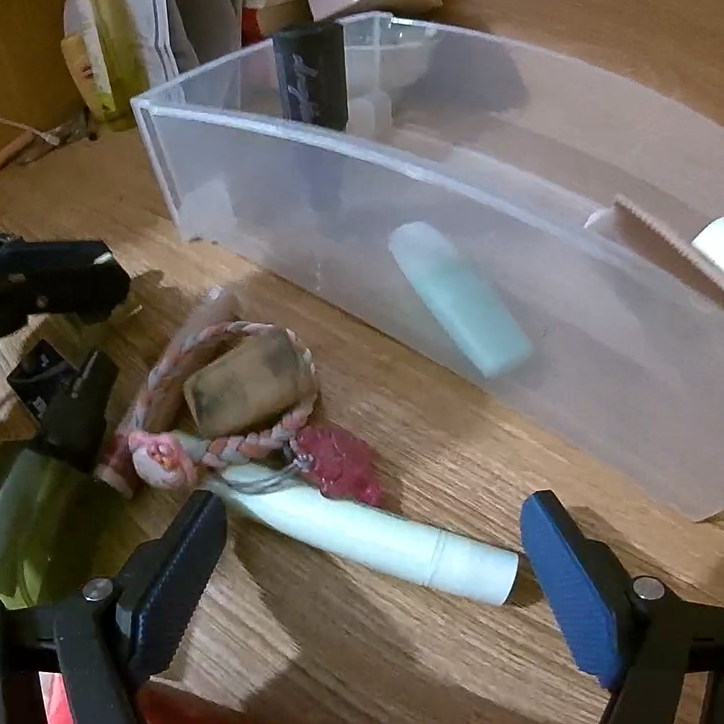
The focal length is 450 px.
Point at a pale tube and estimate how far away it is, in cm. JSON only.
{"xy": [430, 557], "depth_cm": 10.5}
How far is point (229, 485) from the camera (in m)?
0.117
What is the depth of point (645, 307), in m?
0.080
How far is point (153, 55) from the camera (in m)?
0.240
